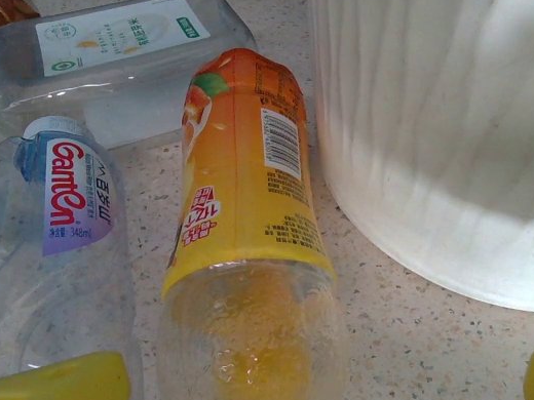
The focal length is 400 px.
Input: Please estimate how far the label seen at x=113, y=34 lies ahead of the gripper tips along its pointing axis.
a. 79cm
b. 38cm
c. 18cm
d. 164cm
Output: c
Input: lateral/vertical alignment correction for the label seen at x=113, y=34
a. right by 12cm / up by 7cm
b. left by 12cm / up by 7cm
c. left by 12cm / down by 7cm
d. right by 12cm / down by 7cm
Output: b
